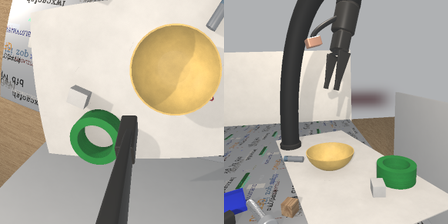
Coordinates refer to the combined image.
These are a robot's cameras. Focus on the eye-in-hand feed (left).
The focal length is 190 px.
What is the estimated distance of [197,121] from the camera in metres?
0.380

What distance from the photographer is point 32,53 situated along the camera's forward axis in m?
0.410

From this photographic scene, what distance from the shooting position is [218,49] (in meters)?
0.320

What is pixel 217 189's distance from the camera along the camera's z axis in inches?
30.39

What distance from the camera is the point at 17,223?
18.60 inches

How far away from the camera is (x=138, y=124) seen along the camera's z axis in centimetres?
41.0

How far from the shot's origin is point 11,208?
51.5 cm

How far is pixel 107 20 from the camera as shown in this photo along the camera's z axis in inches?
13.79

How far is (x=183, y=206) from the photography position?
2.179 feet
